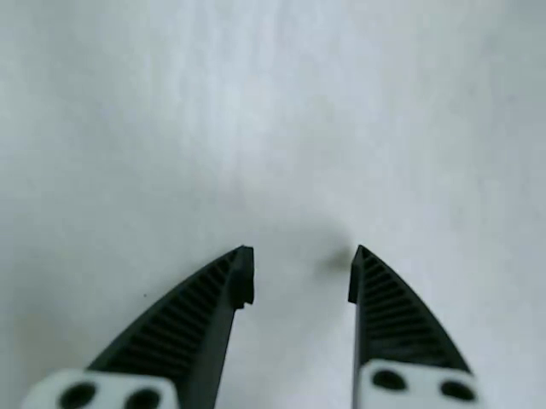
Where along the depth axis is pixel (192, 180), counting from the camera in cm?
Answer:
14.5 cm
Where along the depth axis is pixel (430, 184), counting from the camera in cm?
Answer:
13.5 cm
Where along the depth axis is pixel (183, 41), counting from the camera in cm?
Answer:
13.9 cm
